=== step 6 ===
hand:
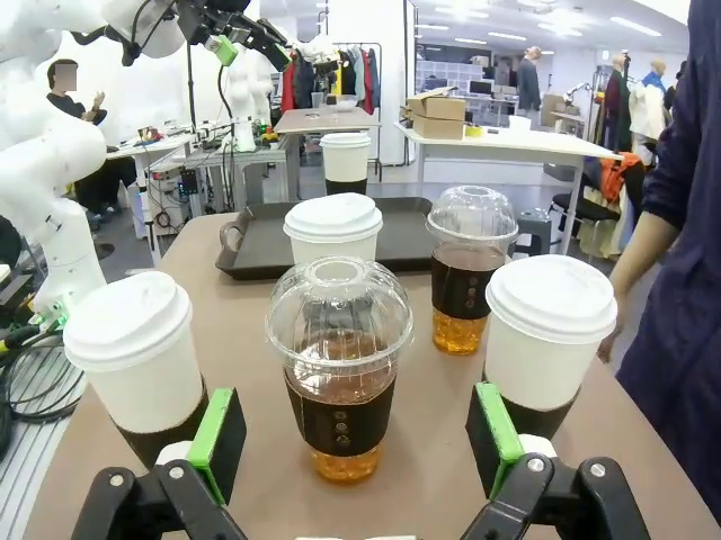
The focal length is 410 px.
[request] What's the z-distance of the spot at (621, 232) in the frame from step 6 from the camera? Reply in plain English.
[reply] 93.0 inches, roughly.
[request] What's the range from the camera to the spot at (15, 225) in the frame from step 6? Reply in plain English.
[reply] Roughly 21.6 inches.
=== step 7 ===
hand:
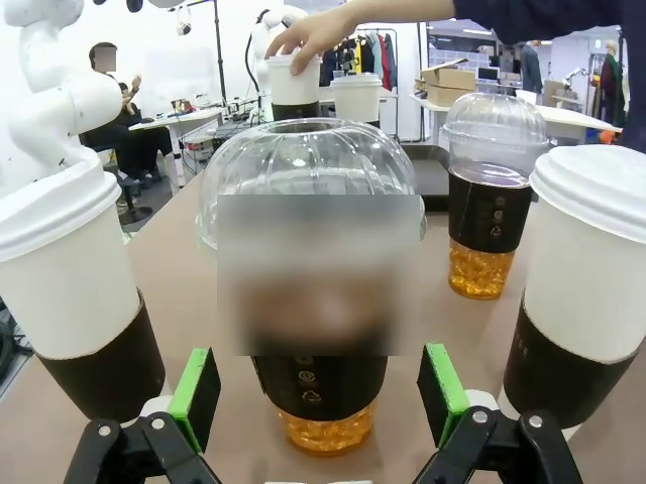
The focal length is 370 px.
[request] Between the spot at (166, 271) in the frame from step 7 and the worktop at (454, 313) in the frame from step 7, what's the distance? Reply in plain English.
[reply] Around 12.2 inches.
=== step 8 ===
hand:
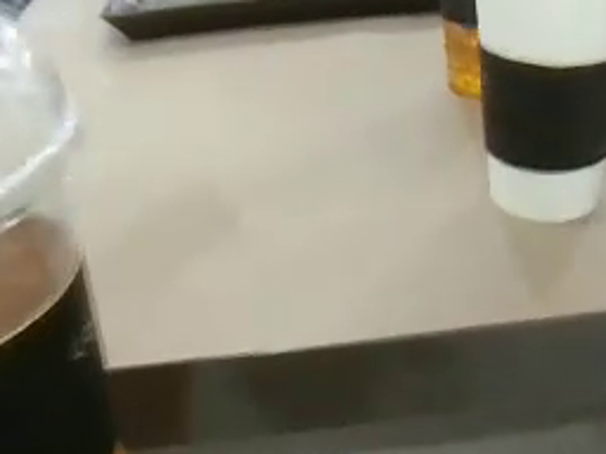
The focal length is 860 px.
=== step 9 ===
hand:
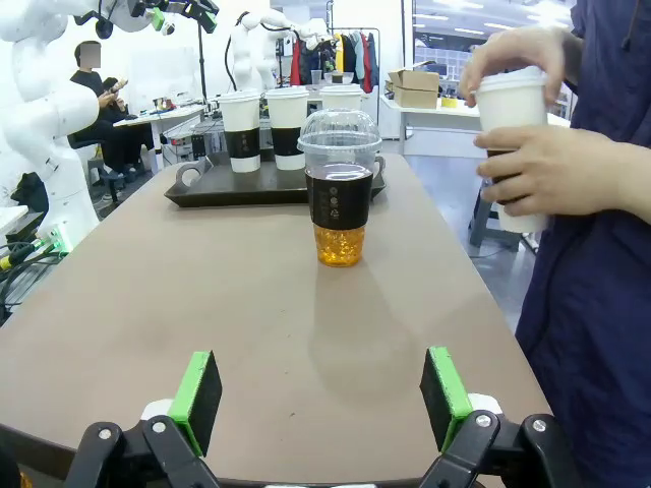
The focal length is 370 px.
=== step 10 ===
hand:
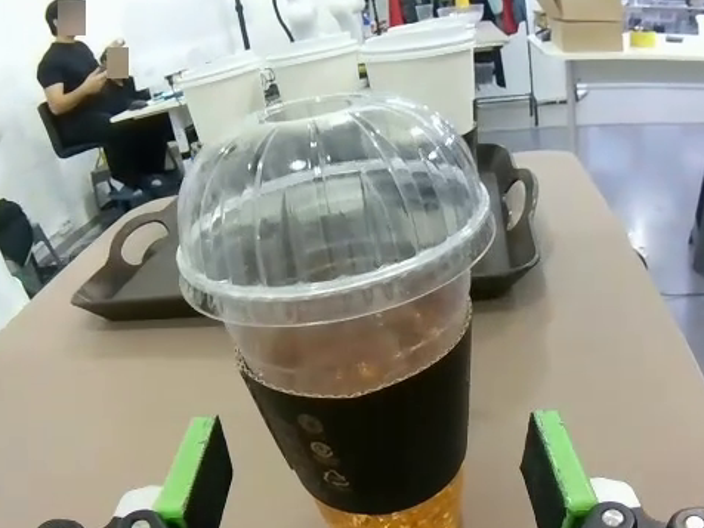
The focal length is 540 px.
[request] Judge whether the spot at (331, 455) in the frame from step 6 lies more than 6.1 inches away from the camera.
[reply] yes
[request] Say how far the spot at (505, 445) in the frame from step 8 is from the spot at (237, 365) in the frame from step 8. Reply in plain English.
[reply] Roughly 4.0 inches.
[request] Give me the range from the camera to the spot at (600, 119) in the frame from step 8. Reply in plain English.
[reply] 15.5 inches or so.
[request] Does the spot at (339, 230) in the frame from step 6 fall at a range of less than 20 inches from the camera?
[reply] yes
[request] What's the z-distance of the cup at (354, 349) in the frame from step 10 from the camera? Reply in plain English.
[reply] That's 5.1 inches.
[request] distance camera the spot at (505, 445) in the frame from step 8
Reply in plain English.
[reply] About 11.6 inches.
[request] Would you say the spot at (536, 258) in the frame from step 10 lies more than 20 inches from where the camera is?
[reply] no
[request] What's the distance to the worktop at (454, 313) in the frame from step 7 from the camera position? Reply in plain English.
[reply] About 11.9 inches.
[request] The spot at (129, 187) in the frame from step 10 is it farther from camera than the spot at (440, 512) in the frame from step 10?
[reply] yes
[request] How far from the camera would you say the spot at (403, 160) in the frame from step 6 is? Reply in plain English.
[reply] About 189.4 inches.
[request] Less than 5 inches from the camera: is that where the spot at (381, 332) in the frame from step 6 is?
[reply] no
